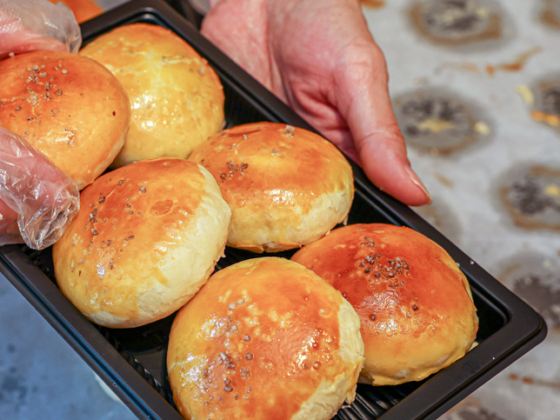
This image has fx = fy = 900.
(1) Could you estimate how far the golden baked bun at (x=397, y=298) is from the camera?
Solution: About 33.3 cm.
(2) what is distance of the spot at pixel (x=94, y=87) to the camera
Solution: About 36.1 cm.
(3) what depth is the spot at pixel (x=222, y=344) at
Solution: About 32.3 cm.
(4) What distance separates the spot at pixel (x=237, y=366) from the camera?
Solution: About 31.9 cm.
